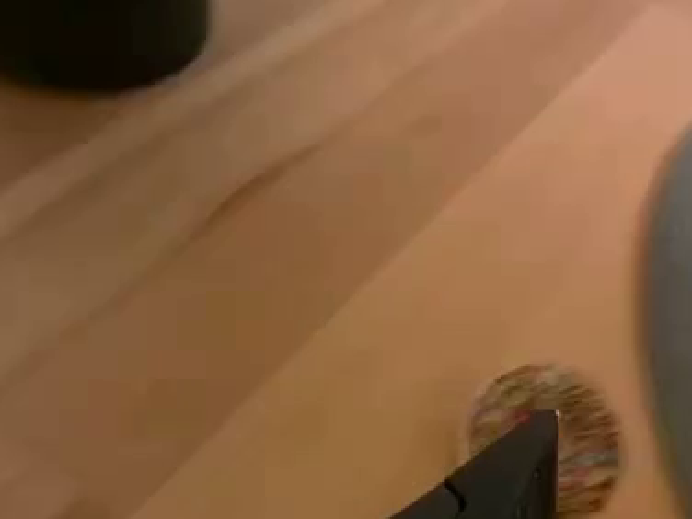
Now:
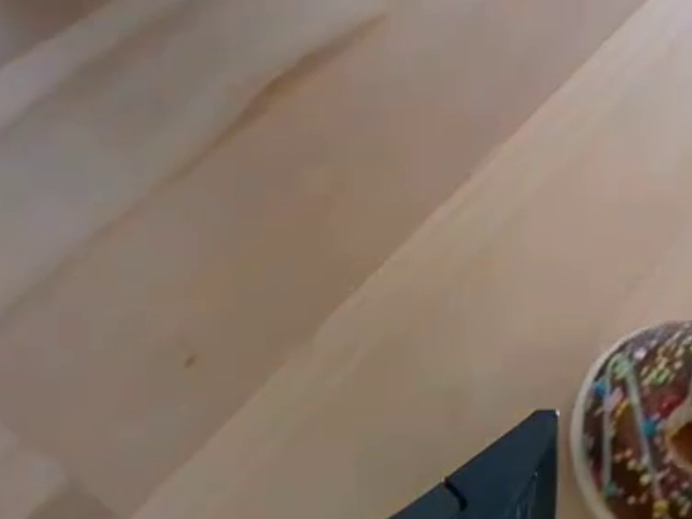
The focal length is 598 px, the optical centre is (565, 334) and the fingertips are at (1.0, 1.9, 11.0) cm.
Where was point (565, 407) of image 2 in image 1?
[454, 425]
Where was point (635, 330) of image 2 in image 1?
[502, 368]
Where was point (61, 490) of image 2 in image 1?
[74, 502]
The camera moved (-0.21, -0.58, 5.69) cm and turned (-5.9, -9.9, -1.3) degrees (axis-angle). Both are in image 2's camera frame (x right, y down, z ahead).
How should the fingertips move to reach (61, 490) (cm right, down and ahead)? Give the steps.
In image 1: (74, 502)
Lens distortion: small
Corrected for the turn = (74, 502) rotated by (5.9, 9.9, 1.3) degrees = (232, 414)
Disparity in x = 232 - 61 = 171 px
Pixels from centre = 232 - 565 = -333 px
Depth = (focal length × move right - pixels from centre × move ahead) / disparity = (598 × (-0.21) - (-333) × 5.69) / 171 = (-125.58 - (-1894.77)) / 171 = 1769.19 / 171 = 10.3 cm
Right of the camera = (x - centre x) × depth / focal length = (61 - 565) × 10.3 / 598 = -8.7 cm
Down from the camera = (y - centre y) × depth / focal length = (490 - 334) × 10.3 / 598 = 2.7 cm
Offset = (right, down, depth) - fingertips = (-8.7, 2.7, 10.3) - (1.0, 1.9, 11.0) = (-9.7, 0.8, -0.7) cm
Would the fingertips close on that exact spot? no
